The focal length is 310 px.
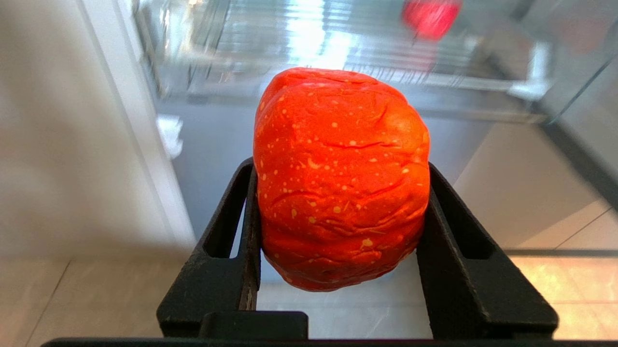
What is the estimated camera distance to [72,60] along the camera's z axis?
54.8cm

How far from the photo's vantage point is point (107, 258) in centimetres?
105.5

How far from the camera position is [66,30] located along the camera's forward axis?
510 mm

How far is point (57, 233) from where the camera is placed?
0.934m

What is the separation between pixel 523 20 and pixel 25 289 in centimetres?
143.7

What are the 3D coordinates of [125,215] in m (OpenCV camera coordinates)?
(-0.519, 0.120, 0.879)

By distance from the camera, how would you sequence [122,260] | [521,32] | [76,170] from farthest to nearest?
[122,260]
[76,170]
[521,32]

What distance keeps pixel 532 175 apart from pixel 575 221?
14.32 inches

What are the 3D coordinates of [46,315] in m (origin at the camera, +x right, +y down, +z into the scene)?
(-0.793, 0.434, 0.939)

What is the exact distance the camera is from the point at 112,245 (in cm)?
99.3

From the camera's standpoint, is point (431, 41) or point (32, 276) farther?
point (32, 276)

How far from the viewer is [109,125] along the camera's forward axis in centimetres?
65.2

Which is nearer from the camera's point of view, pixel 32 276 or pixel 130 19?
pixel 130 19

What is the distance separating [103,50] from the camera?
538 millimetres

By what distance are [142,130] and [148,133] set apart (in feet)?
0.039

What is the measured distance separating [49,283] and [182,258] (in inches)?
16.18

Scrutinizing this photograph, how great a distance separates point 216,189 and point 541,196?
2.959ft

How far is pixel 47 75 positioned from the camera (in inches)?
22.24

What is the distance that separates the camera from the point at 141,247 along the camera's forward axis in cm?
101.0

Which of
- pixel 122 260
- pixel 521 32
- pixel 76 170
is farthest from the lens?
pixel 122 260

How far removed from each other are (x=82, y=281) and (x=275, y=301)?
63.0cm

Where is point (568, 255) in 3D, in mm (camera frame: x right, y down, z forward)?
(1055, 339, 1256)

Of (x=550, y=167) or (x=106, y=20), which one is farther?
(x=550, y=167)
